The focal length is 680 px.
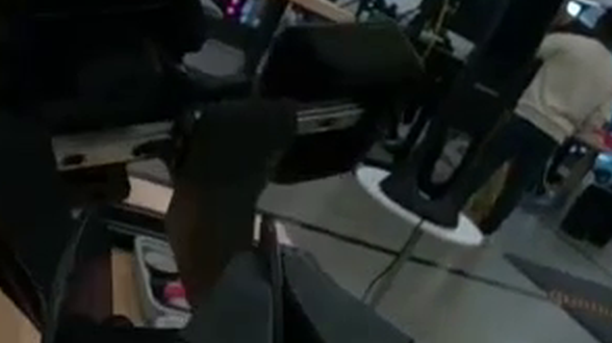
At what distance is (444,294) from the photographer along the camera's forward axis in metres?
3.442

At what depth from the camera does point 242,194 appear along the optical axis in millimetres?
188

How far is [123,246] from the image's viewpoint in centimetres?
68.5

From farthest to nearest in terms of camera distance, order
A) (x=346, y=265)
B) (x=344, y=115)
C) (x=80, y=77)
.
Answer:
(x=346, y=265), (x=344, y=115), (x=80, y=77)

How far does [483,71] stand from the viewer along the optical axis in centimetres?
186.5

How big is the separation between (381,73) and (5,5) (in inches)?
4.20

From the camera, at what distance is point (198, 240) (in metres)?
0.189

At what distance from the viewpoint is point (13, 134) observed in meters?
0.157

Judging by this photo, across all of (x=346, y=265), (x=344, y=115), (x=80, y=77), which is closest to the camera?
(x=80, y=77)

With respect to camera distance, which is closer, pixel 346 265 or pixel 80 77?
pixel 80 77

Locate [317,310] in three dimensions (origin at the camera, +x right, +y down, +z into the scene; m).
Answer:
(0.001, 0.017, 0.083)

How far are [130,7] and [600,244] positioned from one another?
5.923m

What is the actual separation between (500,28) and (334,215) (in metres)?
1.974

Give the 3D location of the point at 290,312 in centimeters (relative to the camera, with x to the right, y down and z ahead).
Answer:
(-0.2, 1.8, 8.5)

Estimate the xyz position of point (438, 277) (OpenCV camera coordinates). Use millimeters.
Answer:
(659, 546, 3608)

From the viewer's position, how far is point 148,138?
0.613ft

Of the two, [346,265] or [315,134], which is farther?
[346,265]

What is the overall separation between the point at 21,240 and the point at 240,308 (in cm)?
9.6

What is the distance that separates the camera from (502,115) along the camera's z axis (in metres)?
1.887

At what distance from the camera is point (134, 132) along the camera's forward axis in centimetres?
18.4

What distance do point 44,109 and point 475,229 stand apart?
6.638 feet

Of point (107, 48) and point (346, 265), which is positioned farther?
point (346, 265)

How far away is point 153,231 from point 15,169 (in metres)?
0.574
